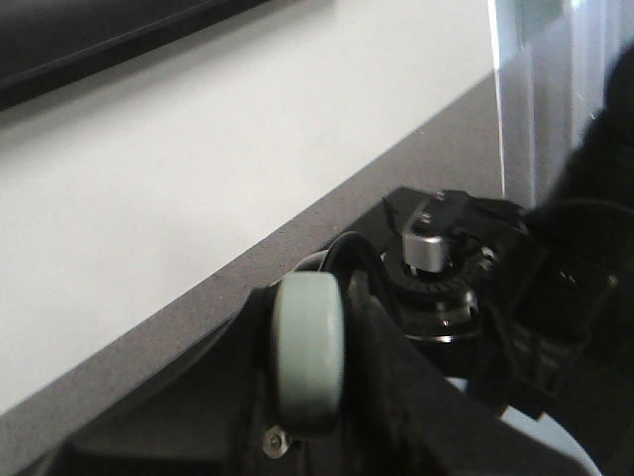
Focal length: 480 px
Question: How far is the spot at pixel column 108, row 147 from where the picture was taken, in centimeters?
Answer: I'd say 53cm.

Question: What's nearer the camera in this picture, the spot at pixel column 487, row 351 or the spot at pixel column 381, row 380?
Answer: The spot at pixel column 381, row 380.

Question: How far off is the spot at pixel column 96, row 184 from whoever took this picture, in centimeters?
Answer: That's 53cm.

Question: Farther one, the spot at pixel column 415, row 337 or the spot at pixel column 290, row 155?
Answer: the spot at pixel column 290, row 155

